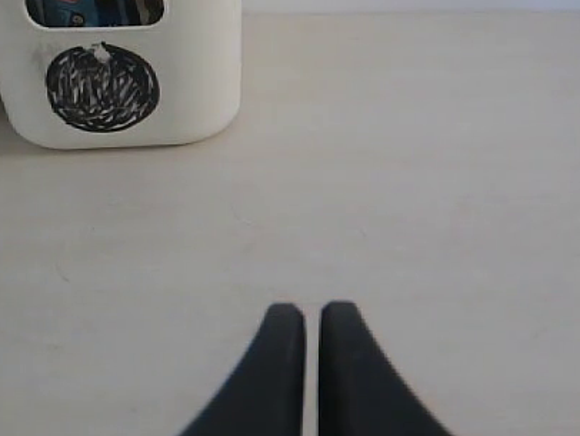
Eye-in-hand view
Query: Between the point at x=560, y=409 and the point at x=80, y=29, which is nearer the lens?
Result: point at x=560, y=409
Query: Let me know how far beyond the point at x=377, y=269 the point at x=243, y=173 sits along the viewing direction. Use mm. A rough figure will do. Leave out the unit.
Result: 70
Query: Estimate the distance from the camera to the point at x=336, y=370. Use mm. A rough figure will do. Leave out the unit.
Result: 94
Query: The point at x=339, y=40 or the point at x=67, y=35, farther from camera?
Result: point at x=339, y=40
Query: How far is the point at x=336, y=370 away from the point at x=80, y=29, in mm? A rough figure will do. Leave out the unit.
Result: 366
